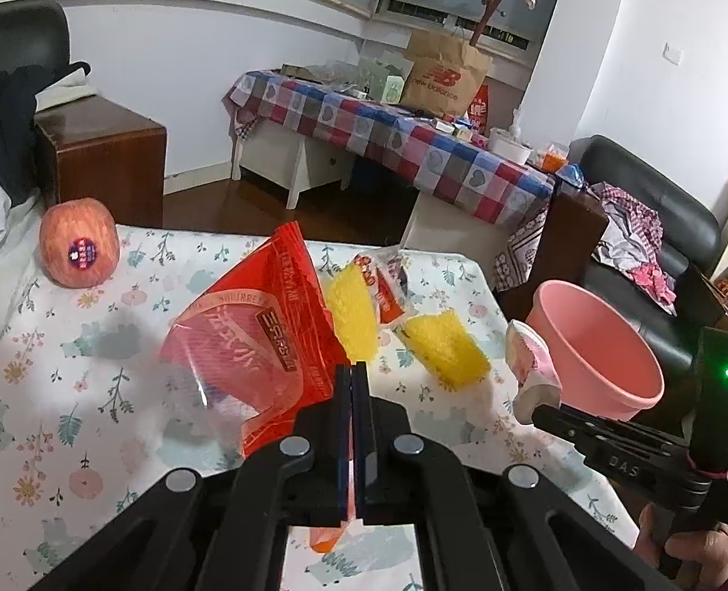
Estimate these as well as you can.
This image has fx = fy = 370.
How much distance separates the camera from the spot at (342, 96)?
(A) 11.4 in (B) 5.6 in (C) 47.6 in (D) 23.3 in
C
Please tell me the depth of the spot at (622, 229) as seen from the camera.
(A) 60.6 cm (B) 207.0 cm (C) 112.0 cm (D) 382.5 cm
C
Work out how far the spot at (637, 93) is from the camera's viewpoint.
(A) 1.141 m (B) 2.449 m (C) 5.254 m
A
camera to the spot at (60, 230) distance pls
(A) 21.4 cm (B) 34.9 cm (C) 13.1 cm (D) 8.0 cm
A
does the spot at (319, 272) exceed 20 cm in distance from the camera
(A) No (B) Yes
B
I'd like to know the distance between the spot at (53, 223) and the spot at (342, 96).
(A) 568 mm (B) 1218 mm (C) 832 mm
B
